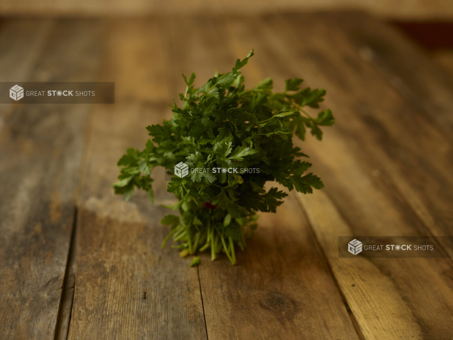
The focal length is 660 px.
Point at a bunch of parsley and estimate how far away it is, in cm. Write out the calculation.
Position in the image: (227, 146)
Edges: (162, 220), (309, 88)
Apparent size = sqrt((309 - 162)**2 + (220 - 88)**2) = 198 px
Physical size ~ 20.0 cm
Distance from the camera = focal length * physical size / apparent size = 660 * 20.0 / 198 = 66.7 cm
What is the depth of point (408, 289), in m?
0.690
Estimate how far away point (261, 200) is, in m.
0.669
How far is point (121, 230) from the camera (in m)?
0.758
